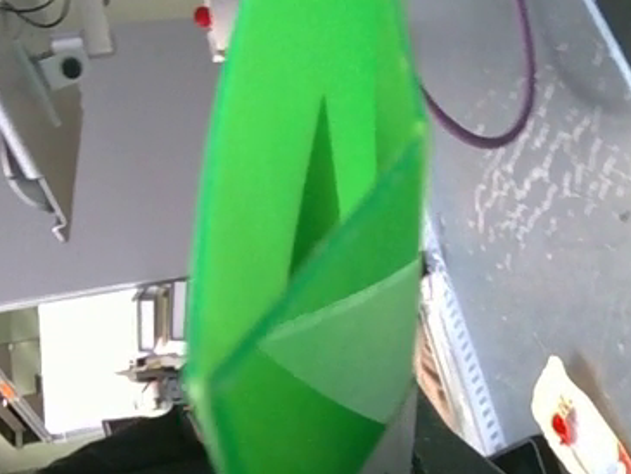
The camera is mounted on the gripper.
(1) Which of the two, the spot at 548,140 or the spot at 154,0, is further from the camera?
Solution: the spot at 154,0
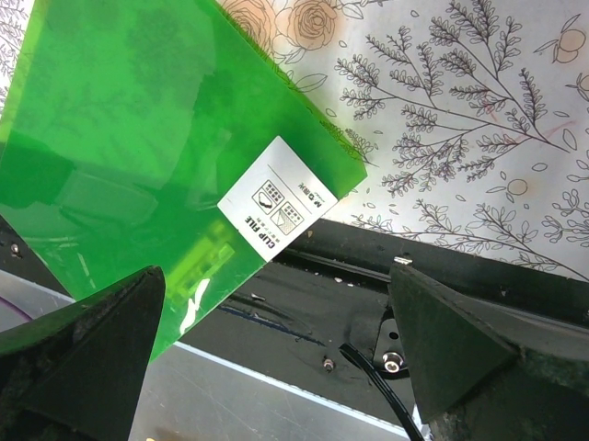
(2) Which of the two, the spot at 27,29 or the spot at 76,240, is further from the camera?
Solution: the spot at 76,240
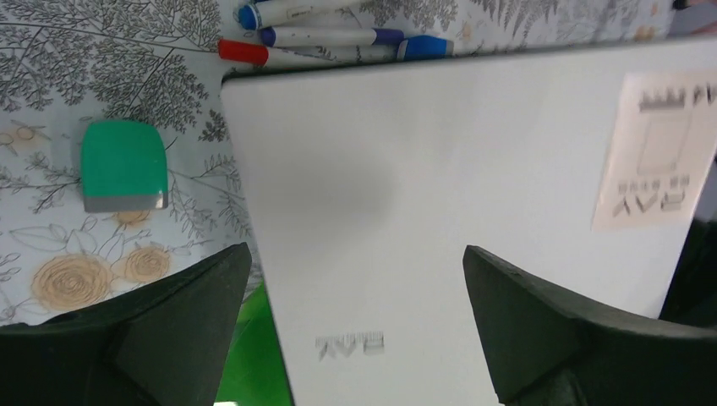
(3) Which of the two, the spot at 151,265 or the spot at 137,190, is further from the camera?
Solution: the spot at 151,265
